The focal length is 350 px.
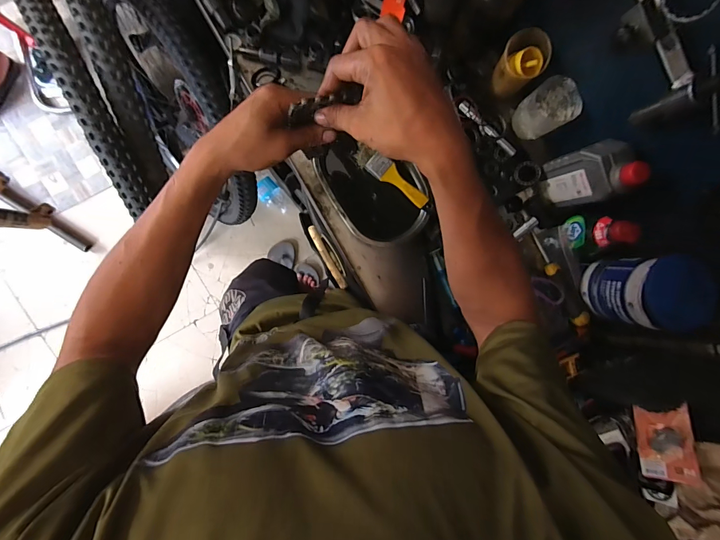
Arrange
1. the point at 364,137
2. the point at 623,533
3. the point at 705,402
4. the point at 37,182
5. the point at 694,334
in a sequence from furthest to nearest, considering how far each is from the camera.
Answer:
1. the point at 37,182
2. the point at 705,402
3. the point at 694,334
4. the point at 364,137
5. the point at 623,533

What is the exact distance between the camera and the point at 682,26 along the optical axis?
36.5cm

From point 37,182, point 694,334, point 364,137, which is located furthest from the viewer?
point 37,182

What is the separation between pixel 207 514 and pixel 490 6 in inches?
25.52

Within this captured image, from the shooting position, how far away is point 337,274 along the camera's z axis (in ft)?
2.292

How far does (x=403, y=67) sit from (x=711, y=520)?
0.773m

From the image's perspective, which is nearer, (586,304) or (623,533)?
(623,533)

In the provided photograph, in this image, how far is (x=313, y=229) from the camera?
2.256 feet

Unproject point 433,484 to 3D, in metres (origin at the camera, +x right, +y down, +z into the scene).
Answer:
(0.044, 0.128, 0.206)

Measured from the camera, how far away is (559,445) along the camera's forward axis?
247 mm

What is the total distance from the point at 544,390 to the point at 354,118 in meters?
0.286

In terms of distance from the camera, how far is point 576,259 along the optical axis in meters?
0.573

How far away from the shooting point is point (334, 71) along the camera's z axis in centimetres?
30.1

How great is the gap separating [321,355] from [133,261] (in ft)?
0.673

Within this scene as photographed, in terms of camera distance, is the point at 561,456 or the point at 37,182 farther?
the point at 37,182

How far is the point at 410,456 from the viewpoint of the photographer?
0.726 feet

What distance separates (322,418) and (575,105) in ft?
1.926

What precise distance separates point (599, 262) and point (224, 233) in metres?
1.264

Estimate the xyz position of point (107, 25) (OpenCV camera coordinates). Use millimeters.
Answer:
(-497, -482, 694)

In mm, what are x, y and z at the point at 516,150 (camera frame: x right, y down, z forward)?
(271, -208, 605)

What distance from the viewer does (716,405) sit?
1.895 feet

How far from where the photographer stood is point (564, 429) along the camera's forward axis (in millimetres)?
260
